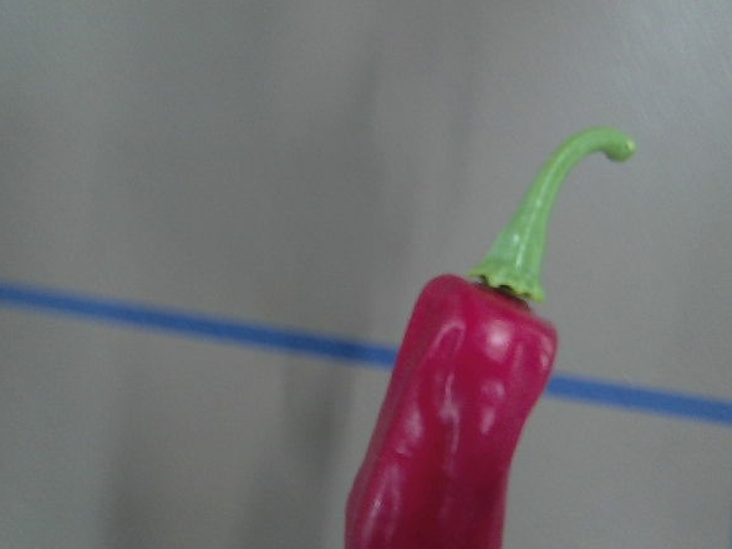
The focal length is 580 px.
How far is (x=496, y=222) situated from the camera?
251 mm

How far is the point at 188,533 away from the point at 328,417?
84mm

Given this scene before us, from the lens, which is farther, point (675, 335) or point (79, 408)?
point (79, 408)

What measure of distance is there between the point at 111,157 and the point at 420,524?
0.229m

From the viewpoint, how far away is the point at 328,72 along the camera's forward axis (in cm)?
26.1

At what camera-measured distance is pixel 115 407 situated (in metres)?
0.268

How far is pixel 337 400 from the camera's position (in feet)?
0.839

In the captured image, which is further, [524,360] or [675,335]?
[675,335]

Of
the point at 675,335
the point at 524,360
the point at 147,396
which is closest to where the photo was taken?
the point at 524,360

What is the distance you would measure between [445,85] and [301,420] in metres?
0.162

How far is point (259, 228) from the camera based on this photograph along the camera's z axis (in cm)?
26.3

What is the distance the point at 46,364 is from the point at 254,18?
0.616ft

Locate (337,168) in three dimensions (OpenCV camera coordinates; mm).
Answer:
(-13, -47, 260)

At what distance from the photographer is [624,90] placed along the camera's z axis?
0.248 metres

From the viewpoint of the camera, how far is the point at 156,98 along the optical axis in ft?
0.886

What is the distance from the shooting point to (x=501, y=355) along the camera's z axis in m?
0.113

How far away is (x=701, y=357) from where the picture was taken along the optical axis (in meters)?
0.241

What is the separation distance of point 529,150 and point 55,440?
0.255 m

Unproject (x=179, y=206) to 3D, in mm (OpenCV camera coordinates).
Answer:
(-85, -31, 267)

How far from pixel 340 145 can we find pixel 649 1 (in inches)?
5.75

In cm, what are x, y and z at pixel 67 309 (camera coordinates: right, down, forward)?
(-13.9, 1.6, 27.1)

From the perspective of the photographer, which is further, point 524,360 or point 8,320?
point 8,320

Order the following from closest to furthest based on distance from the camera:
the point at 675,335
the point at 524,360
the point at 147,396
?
1. the point at 524,360
2. the point at 675,335
3. the point at 147,396
